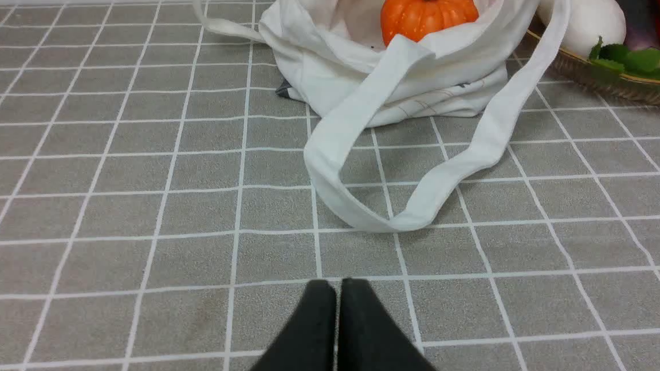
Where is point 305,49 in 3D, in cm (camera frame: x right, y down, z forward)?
(-1.8, -10.1, 38.6)

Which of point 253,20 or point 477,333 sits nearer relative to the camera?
point 477,333

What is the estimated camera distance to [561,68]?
42.4 cm

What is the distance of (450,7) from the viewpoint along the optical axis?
43.2 centimetres

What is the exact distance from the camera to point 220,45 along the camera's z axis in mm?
467

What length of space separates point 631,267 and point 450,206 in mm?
106

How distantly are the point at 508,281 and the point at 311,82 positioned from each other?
0.20 metres

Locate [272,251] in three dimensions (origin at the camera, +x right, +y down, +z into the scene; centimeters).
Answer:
(-3.3, 3.8, 29.8)

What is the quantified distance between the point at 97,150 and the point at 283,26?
15.6 centimetres

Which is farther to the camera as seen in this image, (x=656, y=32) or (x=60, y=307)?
(x=656, y=32)

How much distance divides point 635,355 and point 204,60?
0.37 metres

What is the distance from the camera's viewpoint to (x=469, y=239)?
0.31 m

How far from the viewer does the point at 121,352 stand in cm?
25.0

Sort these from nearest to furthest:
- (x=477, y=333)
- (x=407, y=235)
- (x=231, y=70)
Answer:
(x=477, y=333) → (x=407, y=235) → (x=231, y=70)

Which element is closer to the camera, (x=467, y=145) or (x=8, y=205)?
(x=8, y=205)

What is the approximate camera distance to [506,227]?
1.038 ft

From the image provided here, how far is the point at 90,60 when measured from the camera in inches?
17.42

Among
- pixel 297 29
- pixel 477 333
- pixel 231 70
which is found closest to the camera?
pixel 477 333

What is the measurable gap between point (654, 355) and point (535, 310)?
58mm

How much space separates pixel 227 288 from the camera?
27.8 cm

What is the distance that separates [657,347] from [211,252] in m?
0.24

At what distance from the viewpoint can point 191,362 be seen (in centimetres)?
24.8

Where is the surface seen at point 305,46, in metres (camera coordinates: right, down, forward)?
(-0.018, -0.101, 0.378)
